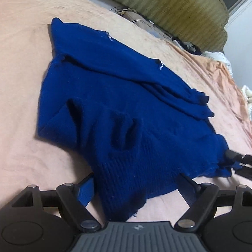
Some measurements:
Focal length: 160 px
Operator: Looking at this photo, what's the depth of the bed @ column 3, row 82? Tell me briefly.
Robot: About 144 mm.
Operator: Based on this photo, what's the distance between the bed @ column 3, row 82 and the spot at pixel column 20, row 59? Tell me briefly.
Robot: The distance is about 51 mm.
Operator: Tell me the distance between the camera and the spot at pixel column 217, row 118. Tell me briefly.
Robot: Around 520 mm.
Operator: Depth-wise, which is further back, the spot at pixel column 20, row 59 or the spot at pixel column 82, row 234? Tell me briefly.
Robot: the spot at pixel column 20, row 59
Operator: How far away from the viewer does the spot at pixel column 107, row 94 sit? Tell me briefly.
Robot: It's roughly 237 mm from the lens.
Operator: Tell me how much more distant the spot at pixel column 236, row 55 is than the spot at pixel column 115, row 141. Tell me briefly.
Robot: I'd say 1858 mm.
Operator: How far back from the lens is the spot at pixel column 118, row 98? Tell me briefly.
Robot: Close to 246 mm.
